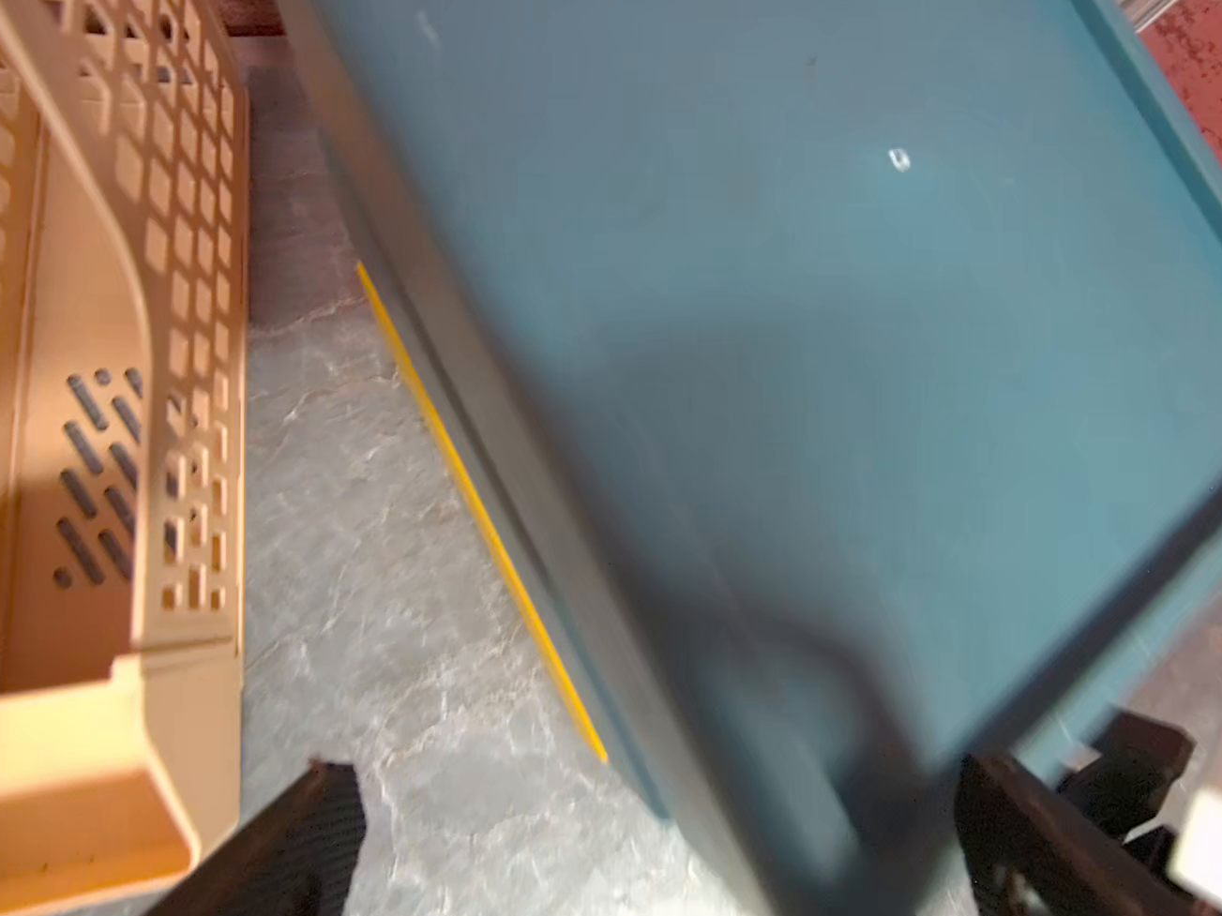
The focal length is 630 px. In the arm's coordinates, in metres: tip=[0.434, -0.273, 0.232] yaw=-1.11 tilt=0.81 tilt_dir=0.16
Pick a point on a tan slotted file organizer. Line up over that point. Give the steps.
Tan slotted file organizer: at (7, 112)
Going straight down, the gripper lands at: (523, 685)
Gap right in the picture: about -0.229 m
Gap up in the picture: about 0.218 m
Picture right, in the arm's axes = (cos(yaw), sin(yaw)) = (cos(-1.11), sin(-1.11)) = (0.445, -0.896)
Picture up, in the arm's axes = (-sin(yaw), cos(yaw)) = (0.896, 0.445)
Move = gap right * picture right + gap up * picture up = -0.229 * (0.445, -0.896) + 0.218 * (0.896, 0.445) = (0.093, 0.302) m
Goal = tip + move = (0.434, -0.273) + (0.093, 0.302) = (0.527, 0.029) m
Length of the move = sqrt(0.093^2 + 0.302^2) = 0.316 m
Lined up before moving (within 0.02 m)? 0.316 >= 0.02, so no
